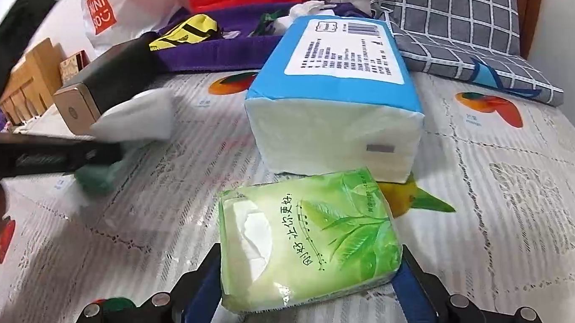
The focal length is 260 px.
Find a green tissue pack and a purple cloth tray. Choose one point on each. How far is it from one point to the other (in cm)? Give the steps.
Green tissue pack: pixel (313, 239), depth ≈ 10.4 cm
Purple cloth tray: pixel (240, 52), depth ≈ 24.9 cm
Offset in the image plane ≈ 17.9 cm
Depth offset = 24.9 − 10.4 = 14.5 cm
Distance = √(offset in the image plane² + depth offset²) = √(17.9² + 14.5²) = 23.0 cm
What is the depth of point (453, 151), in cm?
17.0
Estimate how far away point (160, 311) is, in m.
0.064
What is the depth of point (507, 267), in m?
0.108
